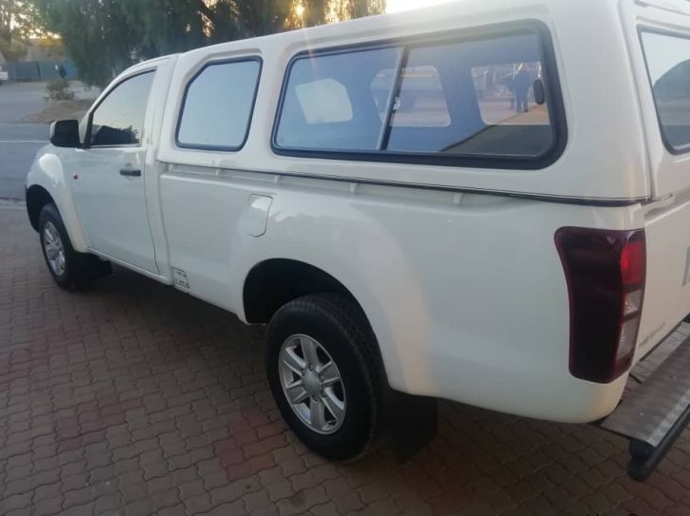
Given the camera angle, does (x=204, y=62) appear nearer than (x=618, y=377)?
No

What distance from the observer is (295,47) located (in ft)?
9.01

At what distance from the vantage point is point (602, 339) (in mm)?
1766

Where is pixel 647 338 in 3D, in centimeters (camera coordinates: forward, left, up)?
(200, -104, -28)

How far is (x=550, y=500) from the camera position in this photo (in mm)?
2546

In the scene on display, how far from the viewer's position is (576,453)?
2843 mm

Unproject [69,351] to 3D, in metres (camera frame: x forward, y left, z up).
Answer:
(4.11, 1.91, -0.65)

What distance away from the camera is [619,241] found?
1.68 meters

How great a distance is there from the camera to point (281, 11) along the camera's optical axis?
17480 millimetres

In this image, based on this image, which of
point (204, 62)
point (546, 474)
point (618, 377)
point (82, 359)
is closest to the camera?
point (618, 377)

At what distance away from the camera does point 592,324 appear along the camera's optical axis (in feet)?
5.78

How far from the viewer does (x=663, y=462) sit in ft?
8.96

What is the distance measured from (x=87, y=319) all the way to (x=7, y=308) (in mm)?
864

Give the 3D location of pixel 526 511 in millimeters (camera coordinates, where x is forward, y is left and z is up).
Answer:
(2489, -775, -1082)

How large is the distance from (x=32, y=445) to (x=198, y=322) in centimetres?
161

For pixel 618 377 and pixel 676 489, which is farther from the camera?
pixel 676 489

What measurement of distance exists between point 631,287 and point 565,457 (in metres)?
1.41

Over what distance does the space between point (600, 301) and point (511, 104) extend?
2.80 feet

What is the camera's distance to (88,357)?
4.01 m

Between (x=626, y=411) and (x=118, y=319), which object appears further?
(x=118, y=319)

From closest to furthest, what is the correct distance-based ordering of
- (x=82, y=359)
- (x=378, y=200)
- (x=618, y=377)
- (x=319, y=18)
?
(x=618, y=377), (x=378, y=200), (x=82, y=359), (x=319, y=18)

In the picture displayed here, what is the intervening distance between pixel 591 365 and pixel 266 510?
1537 mm

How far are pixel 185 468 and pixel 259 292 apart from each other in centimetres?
92
